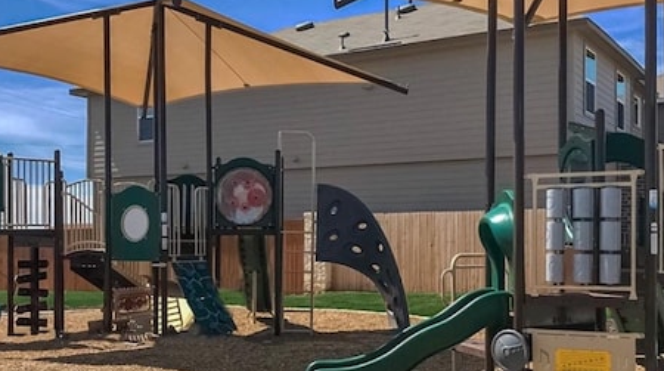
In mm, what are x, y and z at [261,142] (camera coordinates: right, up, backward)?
(-2006, 1227, -24908)

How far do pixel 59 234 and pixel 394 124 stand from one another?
470 inches

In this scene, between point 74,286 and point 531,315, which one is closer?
point 531,315

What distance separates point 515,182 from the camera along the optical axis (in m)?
6.87

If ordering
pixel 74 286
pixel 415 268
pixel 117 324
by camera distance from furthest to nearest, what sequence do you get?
pixel 74 286 → pixel 415 268 → pixel 117 324

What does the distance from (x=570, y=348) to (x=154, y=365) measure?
464 centimetres

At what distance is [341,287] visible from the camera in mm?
21777

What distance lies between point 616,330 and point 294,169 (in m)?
17.6

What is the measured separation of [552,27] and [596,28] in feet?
4.83

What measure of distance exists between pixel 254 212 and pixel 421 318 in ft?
11.1

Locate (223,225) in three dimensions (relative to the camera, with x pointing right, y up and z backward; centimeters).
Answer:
(-156, -57, -1252)

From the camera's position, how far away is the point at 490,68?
815cm

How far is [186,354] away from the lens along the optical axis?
33.4 ft

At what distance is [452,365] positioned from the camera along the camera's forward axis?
27.9 feet

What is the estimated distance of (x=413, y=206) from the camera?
22676 mm

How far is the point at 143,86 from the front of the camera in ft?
54.8

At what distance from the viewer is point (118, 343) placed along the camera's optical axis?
11.5 metres

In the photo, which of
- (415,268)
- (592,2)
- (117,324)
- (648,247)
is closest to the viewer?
(648,247)

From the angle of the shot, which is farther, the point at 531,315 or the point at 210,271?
the point at 210,271

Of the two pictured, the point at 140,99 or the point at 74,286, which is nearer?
the point at 140,99

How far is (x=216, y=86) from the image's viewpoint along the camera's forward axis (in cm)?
1645

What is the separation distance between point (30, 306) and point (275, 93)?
1304cm

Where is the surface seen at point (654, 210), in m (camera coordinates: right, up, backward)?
(2.41, -0.19, -6.41)
